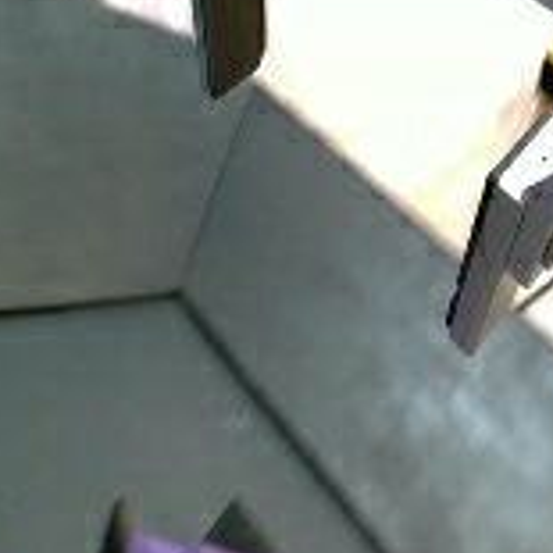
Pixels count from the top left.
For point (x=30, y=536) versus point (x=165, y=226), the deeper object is point (x=165, y=226).
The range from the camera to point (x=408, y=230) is 54 centimeters.
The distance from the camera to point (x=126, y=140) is 52 centimeters.
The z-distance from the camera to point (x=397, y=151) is 65 centimeters.
